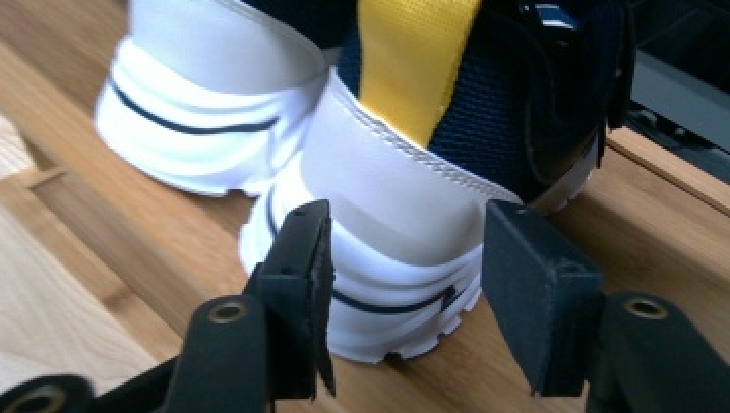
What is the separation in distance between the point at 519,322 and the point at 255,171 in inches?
4.26

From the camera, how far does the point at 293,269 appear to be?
0.073m

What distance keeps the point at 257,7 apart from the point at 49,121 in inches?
3.98

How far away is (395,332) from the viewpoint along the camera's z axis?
5.17 inches

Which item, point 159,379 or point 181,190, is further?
point 181,190

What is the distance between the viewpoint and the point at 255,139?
0.155 m

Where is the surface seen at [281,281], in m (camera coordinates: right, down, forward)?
(-0.013, 0.012, 0.071)

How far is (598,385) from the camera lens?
7.0 centimetres

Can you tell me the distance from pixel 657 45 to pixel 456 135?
5.518 ft

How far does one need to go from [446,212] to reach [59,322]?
1.020 ft

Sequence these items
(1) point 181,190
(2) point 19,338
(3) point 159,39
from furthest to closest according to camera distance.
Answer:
(2) point 19,338, (1) point 181,190, (3) point 159,39

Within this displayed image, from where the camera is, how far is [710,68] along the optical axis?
138.1 centimetres

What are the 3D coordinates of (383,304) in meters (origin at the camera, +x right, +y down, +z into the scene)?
(0.005, 0.028, 0.126)

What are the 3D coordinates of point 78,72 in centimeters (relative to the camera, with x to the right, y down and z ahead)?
(-12.5, -5.8, 19.2)

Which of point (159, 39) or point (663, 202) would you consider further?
point (663, 202)

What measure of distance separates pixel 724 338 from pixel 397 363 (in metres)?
0.136

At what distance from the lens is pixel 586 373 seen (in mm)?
74

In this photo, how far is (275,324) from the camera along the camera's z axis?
7.3cm

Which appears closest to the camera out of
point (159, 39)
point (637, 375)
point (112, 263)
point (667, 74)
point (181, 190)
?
point (637, 375)

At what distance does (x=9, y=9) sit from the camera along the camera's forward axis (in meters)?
0.209

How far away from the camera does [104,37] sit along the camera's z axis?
0.210 metres

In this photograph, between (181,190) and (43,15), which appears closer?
(181,190)

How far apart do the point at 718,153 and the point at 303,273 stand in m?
2.046
